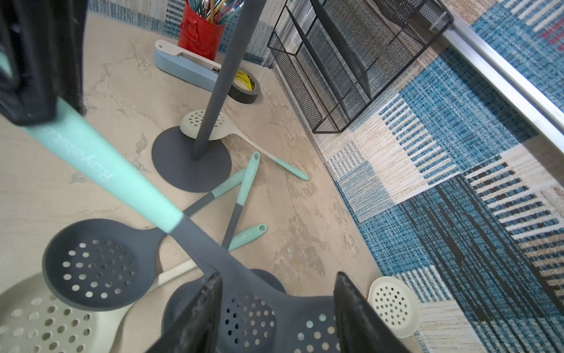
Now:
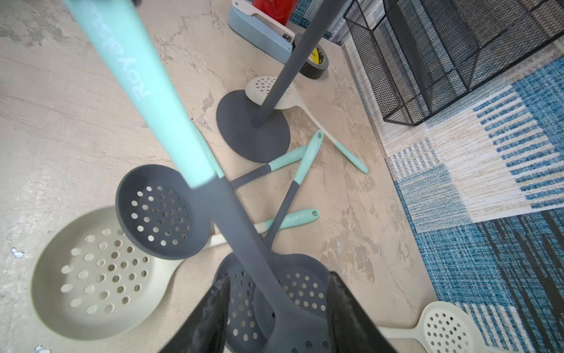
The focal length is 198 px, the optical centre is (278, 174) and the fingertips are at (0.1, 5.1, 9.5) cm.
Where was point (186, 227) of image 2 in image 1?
[131, 273]
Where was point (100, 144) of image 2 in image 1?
[20, 211]
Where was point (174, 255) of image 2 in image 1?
[119, 303]
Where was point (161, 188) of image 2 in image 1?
[97, 241]
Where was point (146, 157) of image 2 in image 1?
[77, 213]
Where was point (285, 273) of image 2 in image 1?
[237, 291]
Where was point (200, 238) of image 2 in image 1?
[146, 280]
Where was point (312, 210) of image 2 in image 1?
[259, 225]
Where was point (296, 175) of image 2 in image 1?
[238, 197]
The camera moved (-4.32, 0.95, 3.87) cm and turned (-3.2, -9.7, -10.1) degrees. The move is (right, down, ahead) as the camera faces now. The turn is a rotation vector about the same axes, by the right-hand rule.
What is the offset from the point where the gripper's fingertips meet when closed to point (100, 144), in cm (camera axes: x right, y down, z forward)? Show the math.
In image 1: (20, 211)
Lens distortion: small, but non-square pixels can throw off triangulation
Estimated depth: about 23.4 cm
Right of the camera: about -21.1 cm
Down from the camera: about -3.3 cm
Offset = (right, down, depth) - fingertips = (-21.1, -3.3, 23.4) - (0.1, 5.1, 9.5) = (-21.2, -8.4, 13.9) cm
Would closing now pinch that exact spot? no
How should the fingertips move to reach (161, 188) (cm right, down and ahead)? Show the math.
In image 1: (97, 241)
Lens distortion: small
Without the rotation = (97, 241) rotated by (3.2, 9.7, 10.1) degrees = (146, 196)
Parallax in x = 146 - 161 = -15 px
Pixels from centre = 146 - 278 = -132 px
Depth = (focal length * move right - pixels from centre * move ahead) / parallax = (198 * (-4.32) - (-132) * 3.87) / (-15) = (-855.36 - (-510.84)) / (-15) = -344.52 / (-15) = 23.0 cm
Right of the camera: about -13.6 cm
Down from the camera: about 1.4 cm
Offset = (right, down, depth) - fingertips = (-13.6, 1.4, 23.0) - (0.1, 5.1, 9.5) = (-13.7, -3.7, 13.5) cm
Would closing now pinch that exact spot? no
